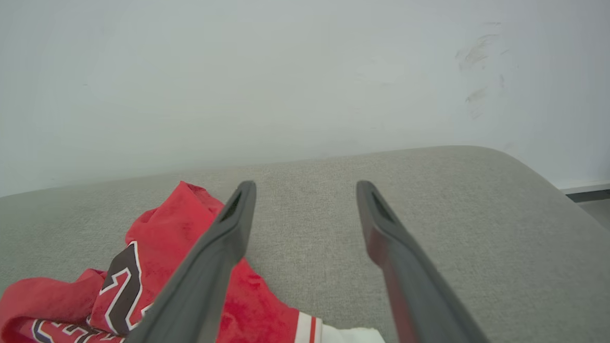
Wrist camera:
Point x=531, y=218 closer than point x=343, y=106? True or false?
True.
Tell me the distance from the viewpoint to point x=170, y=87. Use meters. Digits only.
0.544
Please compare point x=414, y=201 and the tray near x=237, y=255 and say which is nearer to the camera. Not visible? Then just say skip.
skip
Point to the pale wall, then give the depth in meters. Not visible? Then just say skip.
x=304, y=67, 0.524 meters
